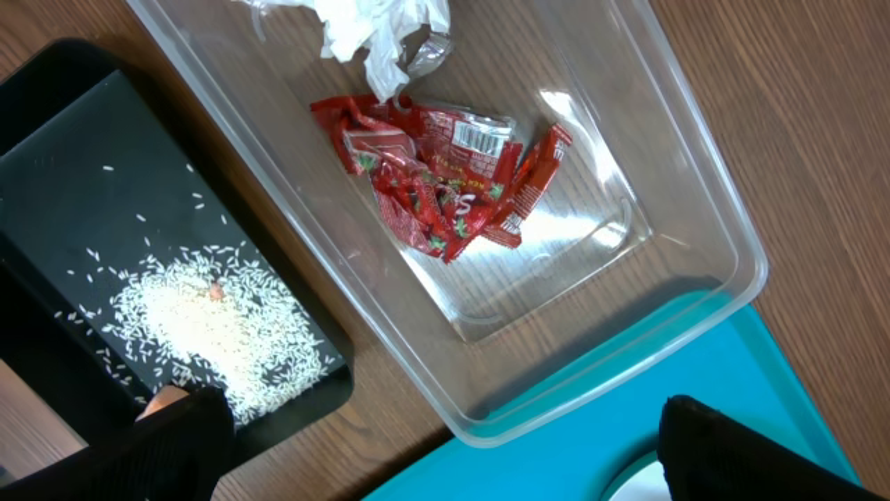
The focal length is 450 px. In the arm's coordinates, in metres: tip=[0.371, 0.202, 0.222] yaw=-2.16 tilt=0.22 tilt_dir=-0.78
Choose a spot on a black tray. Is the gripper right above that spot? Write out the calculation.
Black tray: pixel (81, 125)
Spot straight below the gripper: (431, 228)
Gap right in the image: about -0.229 m
Gap up in the image: about 0.064 m
Image right, in the arm's axes = (cos(yaw), sin(yaw)) = (cos(-2.16), sin(-2.16)) = (-0.556, -0.831)
Image up, in the arm's axes = (-sin(yaw), cos(yaw)) = (0.831, -0.556)
Move = gap right * image right + gap up * image up = -0.229 * (-0.556, -0.831) + 0.064 * (0.831, -0.556) = (0.181, 0.155) m
Target = tip + move = (0.371, 0.202) + (0.181, 0.155) = (0.552, 0.357) m
Distance to move = sqrt(0.181^2 + 0.155^2) = 0.238 m
Lined up (within 0.02 m)? 0.238 >= 0.02, so no
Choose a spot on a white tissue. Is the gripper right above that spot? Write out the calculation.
White tissue: pixel (366, 22)
Spot straight below the gripper: (431, 228)
Gap right in the image: about -0.035 m
Gap up in the image: about 0.116 m
Image right, in the arm's axes = (cos(yaw), sin(yaw)) = (cos(-2.16), sin(-2.16)) = (-0.556, -0.831)
Image up, in the arm's axes = (-sin(yaw), cos(yaw)) = (0.831, -0.556)
Move = gap right * image right + gap up * image up = -0.035 * (-0.556, -0.831) + 0.116 * (0.831, -0.556) = (0.116, -0.035) m
Target = tip + move = (0.371, 0.202) + (0.116, -0.035) = (0.487, 0.167) m
Distance to move = sqrt(0.116^2 + (-0.035)^2) = 0.121 m
Lined up (within 0.02 m)? 0.121 >= 0.02, so no
